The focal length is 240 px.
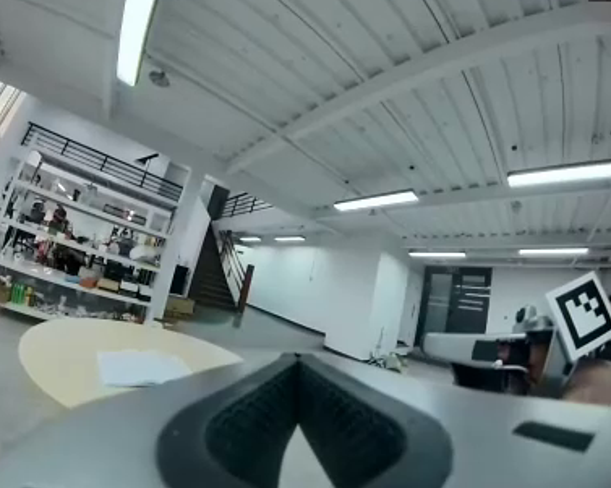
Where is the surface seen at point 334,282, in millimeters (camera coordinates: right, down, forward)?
(674, 903, 5597)

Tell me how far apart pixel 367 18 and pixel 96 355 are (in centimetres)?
228.2

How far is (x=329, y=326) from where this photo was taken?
5366 millimetres

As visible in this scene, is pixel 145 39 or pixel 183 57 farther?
pixel 183 57

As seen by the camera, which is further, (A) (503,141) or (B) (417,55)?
(A) (503,141)

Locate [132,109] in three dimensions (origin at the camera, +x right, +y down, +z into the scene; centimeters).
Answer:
(-233.4, -181.1, 260.2)

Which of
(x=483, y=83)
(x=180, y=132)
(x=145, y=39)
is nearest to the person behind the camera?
(x=145, y=39)

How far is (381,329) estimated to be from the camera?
5.036 meters

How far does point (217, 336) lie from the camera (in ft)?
11.847

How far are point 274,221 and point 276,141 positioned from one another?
337.2cm

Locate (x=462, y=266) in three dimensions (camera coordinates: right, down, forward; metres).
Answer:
(4.117, 0.615, 5.800)

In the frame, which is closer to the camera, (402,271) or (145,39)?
(145,39)

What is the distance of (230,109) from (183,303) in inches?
114.76

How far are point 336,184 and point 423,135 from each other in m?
1.627

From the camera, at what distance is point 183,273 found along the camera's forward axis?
481.8 centimetres

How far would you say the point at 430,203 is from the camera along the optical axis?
325.9cm

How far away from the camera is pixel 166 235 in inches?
109.18

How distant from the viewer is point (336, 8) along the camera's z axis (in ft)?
3.927

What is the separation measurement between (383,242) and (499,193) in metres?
2.690

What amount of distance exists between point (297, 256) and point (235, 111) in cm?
457.0

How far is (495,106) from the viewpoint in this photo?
5.169 feet

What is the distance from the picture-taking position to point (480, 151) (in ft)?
7.034

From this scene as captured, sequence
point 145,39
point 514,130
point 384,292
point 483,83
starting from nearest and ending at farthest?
point 145,39
point 483,83
point 514,130
point 384,292
